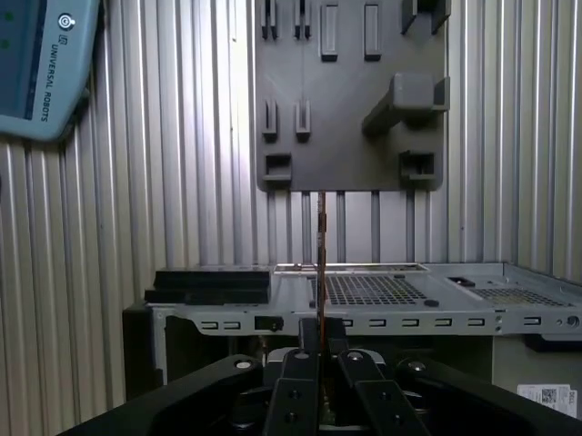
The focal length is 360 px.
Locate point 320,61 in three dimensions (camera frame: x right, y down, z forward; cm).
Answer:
(3.2, -17.5, 39.0)

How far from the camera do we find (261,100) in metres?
0.393

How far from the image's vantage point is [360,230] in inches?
16.07

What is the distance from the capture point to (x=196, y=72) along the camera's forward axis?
0.401 meters

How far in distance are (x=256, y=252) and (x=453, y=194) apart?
231mm

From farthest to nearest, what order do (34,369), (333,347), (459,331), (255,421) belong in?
(34,369), (459,331), (333,347), (255,421)

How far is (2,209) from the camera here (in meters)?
0.413

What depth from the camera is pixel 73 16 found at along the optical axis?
0.360 metres

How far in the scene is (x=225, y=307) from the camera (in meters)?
0.250

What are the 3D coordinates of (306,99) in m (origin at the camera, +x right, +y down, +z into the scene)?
(0.016, -0.134, 0.393)

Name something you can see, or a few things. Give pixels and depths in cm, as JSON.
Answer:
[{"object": "open computer case", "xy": [364, 296], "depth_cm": 27.6}, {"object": "teach pendant", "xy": [37, 64], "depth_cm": 37.0}]

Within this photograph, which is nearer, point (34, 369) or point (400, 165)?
point (400, 165)

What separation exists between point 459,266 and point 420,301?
0.165 metres

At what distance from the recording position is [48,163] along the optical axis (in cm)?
40.8

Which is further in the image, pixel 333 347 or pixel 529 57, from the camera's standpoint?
pixel 529 57

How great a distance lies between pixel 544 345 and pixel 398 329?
0.336 feet

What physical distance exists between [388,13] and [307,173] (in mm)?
193

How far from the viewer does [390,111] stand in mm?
281
